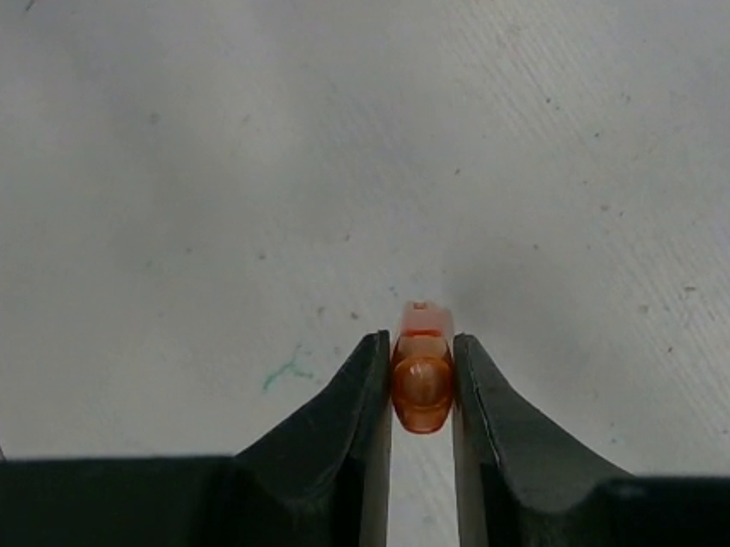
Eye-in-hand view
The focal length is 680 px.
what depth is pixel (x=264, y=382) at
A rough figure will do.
about 12 in
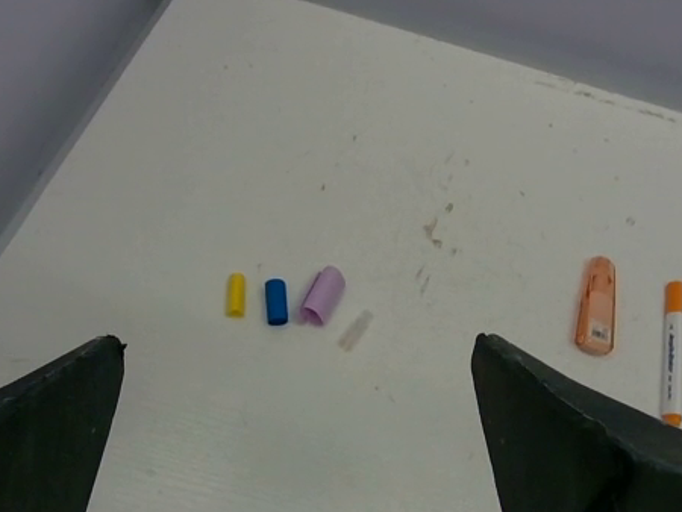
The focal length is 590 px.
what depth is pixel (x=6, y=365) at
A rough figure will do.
about 15 in
